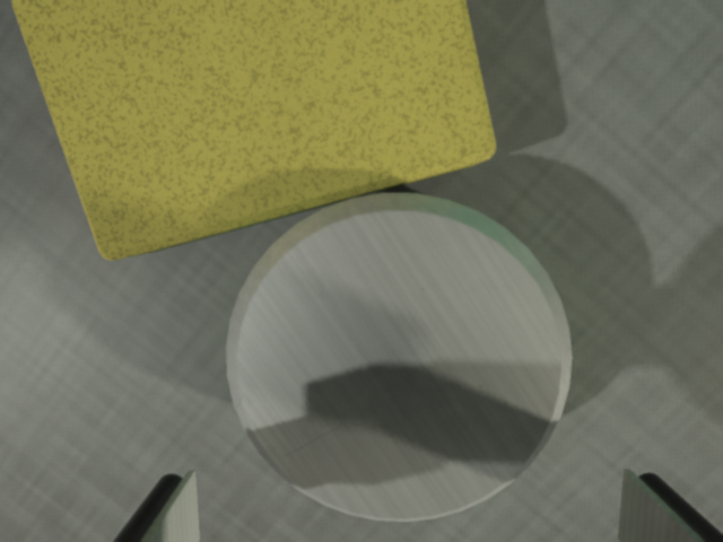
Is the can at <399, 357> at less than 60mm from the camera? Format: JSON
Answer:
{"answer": false}
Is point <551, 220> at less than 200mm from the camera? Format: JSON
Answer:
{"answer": true}
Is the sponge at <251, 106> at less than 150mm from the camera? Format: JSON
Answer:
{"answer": true}
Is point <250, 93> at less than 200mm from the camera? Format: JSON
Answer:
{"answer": true}
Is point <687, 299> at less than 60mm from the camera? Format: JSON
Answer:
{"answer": false}
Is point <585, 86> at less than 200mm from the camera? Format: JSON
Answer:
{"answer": true}
